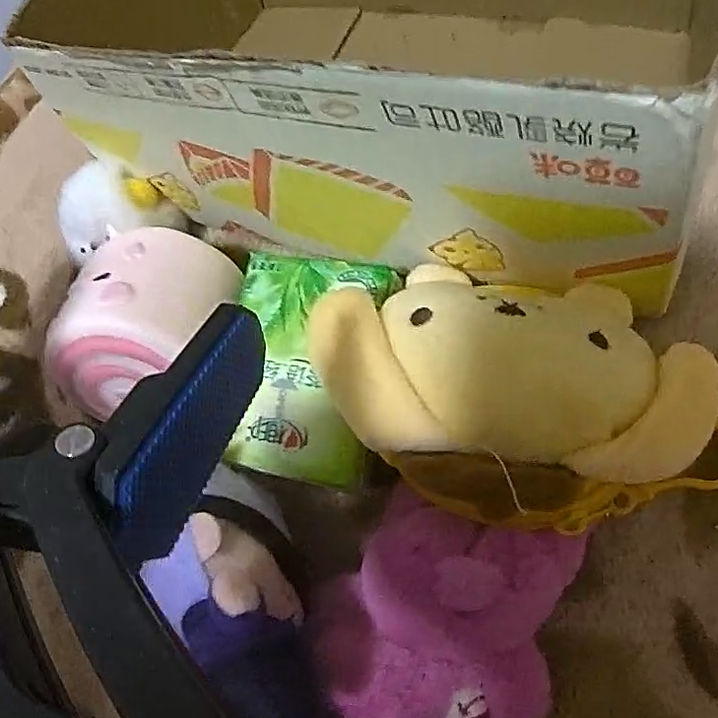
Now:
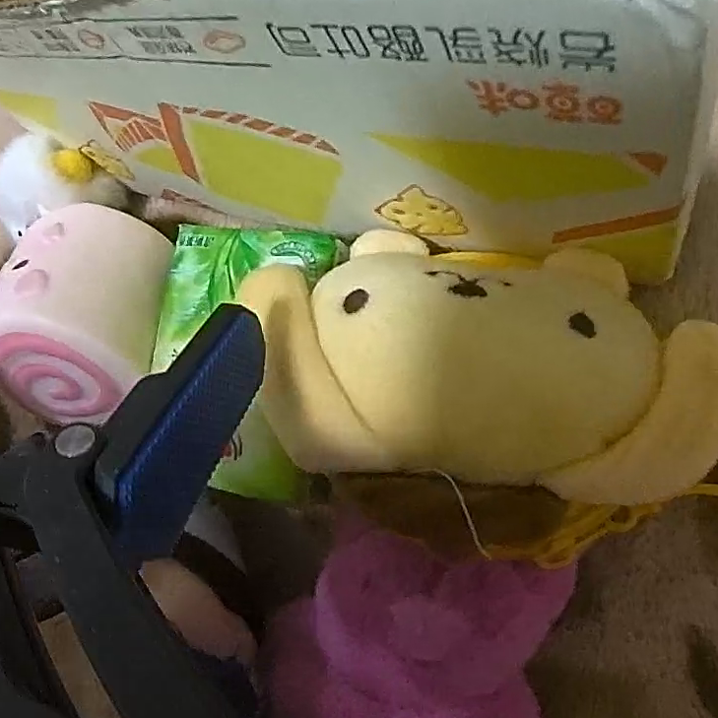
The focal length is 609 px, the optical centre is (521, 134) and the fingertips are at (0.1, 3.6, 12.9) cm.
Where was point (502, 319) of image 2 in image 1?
[537, 334]
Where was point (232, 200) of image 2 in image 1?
[294, 233]
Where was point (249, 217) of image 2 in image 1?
[304, 249]
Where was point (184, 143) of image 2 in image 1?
[267, 183]
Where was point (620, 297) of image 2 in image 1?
[627, 323]
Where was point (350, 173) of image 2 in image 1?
[415, 217]
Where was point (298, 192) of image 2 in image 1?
[362, 230]
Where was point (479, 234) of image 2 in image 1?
[514, 270]
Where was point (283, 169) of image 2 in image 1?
[354, 211]
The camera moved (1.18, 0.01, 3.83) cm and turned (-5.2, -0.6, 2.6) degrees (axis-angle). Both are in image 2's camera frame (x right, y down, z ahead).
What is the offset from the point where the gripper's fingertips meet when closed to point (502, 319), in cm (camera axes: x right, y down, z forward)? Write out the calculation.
In image 1: (537, 334)
Lens distortion: small
With the camera's turn undone = (537, 334) rotated by (5.2, 0.6, -2.6) degrees = (551, 273)
Parallax in x = 551 - 502 = 49 px
Pixels from centre = 551 - 521 = 30 px
Depth = (focal length * move right - pixels from centre * move ahead) / parallax = (609 * 1.18 - 30 * 3.83) / 49 = (718.62 - 114.9) / 49 = 603.72 / 49 = 12.3 cm
Right of the camera ~ -0.4 cm
Down from the camera ~ 3.9 cm
From the fingertips = (right, down, depth) - fingertips = (-0.4, 3.9, 12.3) - (0.1, 3.6, 12.9) = (-0.5, 0.3, -0.6) cm
Between the fingers? yes
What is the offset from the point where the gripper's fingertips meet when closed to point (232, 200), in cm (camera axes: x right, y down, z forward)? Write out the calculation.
In image 1: (294, 233)
Lens distortion: too large to triangulate
Estimated depth ~ 18.0 cm
Right of the camera ~ -9.3 cm
Down from the camera ~ 2.1 cm
From the fingertips = (right, down, depth) - fingertips = (-9.3, 2.1, 18.0) - (0.1, 3.6, 12.9) = (-9.4, -1.5, 5.1) cm
Between the fingers? no
